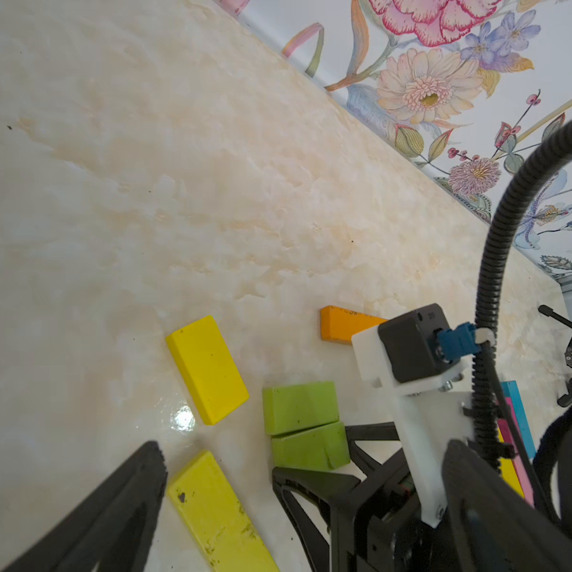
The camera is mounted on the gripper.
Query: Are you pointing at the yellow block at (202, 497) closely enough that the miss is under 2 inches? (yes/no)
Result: no
